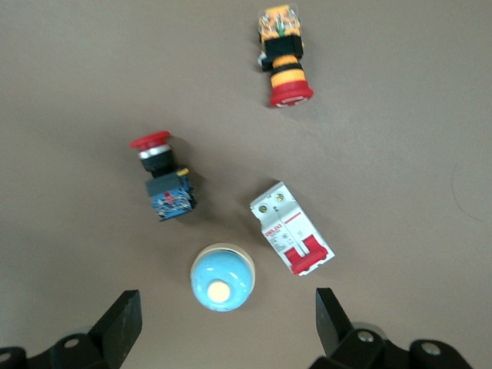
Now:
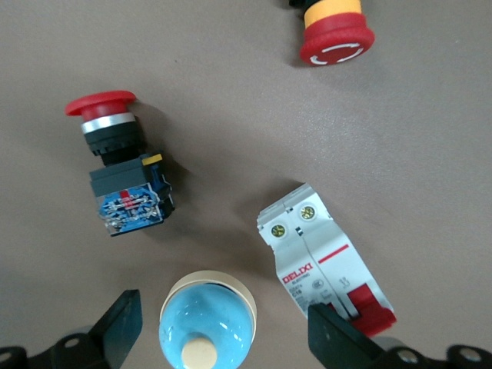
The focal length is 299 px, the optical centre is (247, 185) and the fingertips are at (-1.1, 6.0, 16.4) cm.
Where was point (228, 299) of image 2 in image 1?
[235, 258]
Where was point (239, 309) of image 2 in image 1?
[242, 264]
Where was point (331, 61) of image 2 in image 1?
[291, 104]
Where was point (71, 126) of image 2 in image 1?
[128, 153]
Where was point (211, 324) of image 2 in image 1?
[225, 273]
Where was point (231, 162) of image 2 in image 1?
[232, 170]
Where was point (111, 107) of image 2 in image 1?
[157, 142]
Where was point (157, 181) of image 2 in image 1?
[186, 186]
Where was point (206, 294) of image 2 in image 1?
[220, 256]
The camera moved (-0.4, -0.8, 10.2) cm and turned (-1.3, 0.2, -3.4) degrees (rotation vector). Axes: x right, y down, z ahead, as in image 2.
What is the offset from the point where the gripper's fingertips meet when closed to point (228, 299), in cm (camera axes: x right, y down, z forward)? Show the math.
Same point in image 1: (235, 258)
Lens distortion: small
Without the rotation = (235, 258) rotated by (1.3, -0.2, 3.4) degrees = (230, 250)
Parallax in y = 250 - 299 = -49 px
Pixels from centre = 250 - 185 = 65 px
Depth = (focal length * move down - pixels from centre * move ahead) / parallax = (299 * (-0.8) - 65 * 10.2) / (-49) = (-239.2 - 663) / (-49) = -902.2 / (-49) = 18.4 cm
Right of the camera = (x - centre x) * depth / focal length = (228 - 247) * 18.4 / 299 = -1.2 cm
Down from the camera = (y - centre y) * depth / focal length = (299 - 185) * 18.4 / 299 = 7.0 cm
From the fingertips = (right, down, depth) - fingertips = (-1.2, 7.0, 18.4) - (-1.1, 6.0, 16.4) = (-0.1, 1.0, 2.0) cm
Between the fingers? no
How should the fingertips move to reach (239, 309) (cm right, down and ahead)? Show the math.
Same point in image 1: (242, 264)
Lens distortion: small
Without the rotation = (242, 264) rotated by (1.3, -0.2, 3.4) degrees = (237, 256)
Parallax in y = 256 - 309 = -53 px
Pixels from centre = 256 - 185 = 71 px
Depth = (focal length * move down - pixels from centre * move ahead) / parallax = (299 * (-0.8) - 71 * 10.2) / (-53) = (-239.2 - 724.2) / (-53) = -963.4 / (-53) = 18.2 cm
Right of the camera = (x - centre x) * depth / focal length = (239 - 247) * 18.2 / 299 = -0.5 cm
Down from the camera = (y - centre y) * depth / focal length = (309 - 185) * 18.2 / 299 = 7.5 cm
From the fingertips = (right, down, depth) - fingertips = (-0.5, 7.5, 18.2) - (-1.1, 6.0, 16.4) = (0.6, 1.5, 1.8) cm
Between the fingers? no
